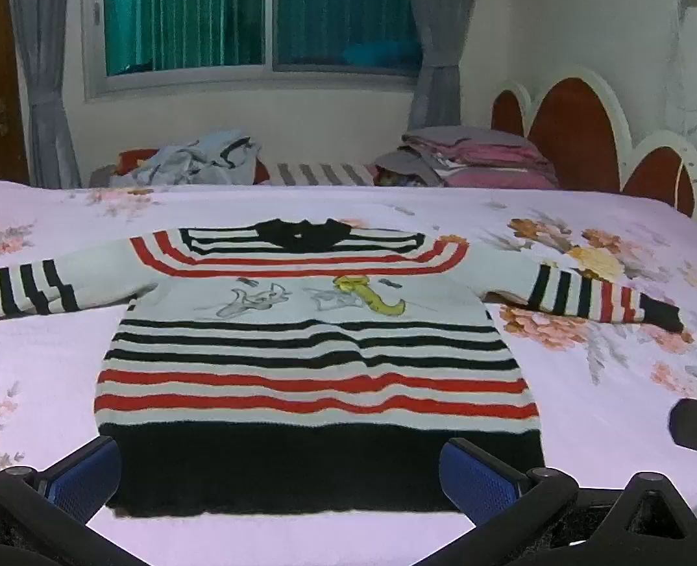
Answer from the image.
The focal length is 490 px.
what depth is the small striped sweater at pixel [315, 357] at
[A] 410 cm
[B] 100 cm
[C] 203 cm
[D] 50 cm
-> D
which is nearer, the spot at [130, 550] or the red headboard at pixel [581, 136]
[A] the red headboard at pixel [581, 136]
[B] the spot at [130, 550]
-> B
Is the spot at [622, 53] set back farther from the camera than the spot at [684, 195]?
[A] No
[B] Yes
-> B
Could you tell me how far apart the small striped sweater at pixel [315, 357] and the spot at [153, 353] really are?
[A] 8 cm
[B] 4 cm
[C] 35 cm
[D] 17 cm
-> D
